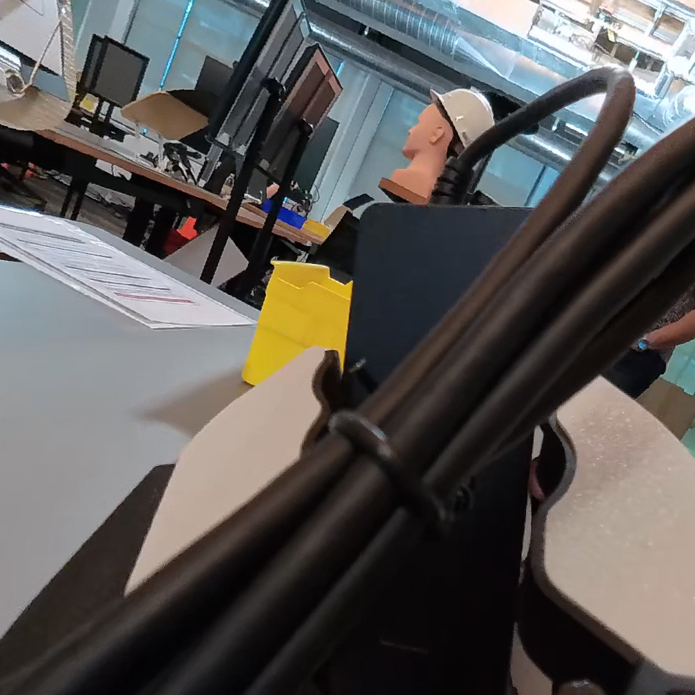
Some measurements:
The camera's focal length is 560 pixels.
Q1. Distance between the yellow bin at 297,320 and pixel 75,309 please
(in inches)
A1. 7.0 in

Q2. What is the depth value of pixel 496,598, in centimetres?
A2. 10.9 cm

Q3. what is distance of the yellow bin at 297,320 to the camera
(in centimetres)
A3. 46.3 cm

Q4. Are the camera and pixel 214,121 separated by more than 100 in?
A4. no

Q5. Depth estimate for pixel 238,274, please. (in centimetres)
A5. 354.6 cm

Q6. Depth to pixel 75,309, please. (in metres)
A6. 0.496 m

